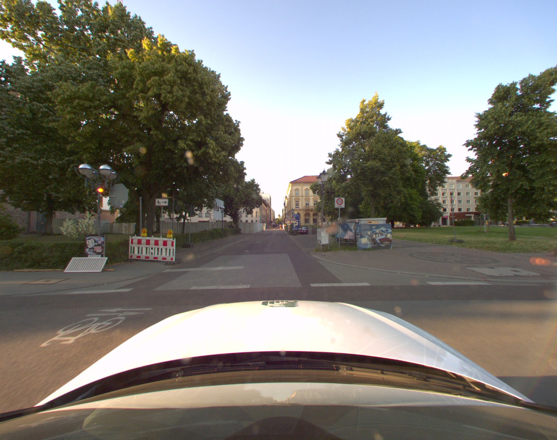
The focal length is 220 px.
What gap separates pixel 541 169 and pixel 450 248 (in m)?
5.81

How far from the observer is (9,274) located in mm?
7204

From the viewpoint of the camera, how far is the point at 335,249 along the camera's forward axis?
12360 millimetres

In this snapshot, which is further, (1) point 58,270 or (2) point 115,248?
(2) point 115,248

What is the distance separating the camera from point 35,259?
795cm

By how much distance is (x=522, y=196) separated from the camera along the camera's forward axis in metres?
13.3

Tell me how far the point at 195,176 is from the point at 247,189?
2392 cm

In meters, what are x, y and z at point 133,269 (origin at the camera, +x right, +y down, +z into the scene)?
(-5.44, 1.83, 8.24)

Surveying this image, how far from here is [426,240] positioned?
16099 mm

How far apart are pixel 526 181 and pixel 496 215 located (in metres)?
2.76

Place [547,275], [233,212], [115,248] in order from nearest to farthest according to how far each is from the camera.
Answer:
[547,275] < [115,248] < [233,212]

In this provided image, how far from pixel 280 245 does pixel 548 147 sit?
51.8 feet

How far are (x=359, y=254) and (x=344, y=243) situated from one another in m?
2.44

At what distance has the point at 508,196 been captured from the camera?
13173mm

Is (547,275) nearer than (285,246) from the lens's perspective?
Yes

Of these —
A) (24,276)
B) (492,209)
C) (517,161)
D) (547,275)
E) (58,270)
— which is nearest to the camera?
(547,275)

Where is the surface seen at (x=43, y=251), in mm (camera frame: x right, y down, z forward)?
(-8398, 1098, 7842)

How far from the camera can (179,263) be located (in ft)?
31.7

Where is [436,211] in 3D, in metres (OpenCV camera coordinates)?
(28.26, -1.56, 39.72)

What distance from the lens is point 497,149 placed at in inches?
500

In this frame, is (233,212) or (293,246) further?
(233,212)

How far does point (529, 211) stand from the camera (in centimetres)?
1297

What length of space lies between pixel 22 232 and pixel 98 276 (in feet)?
34.6
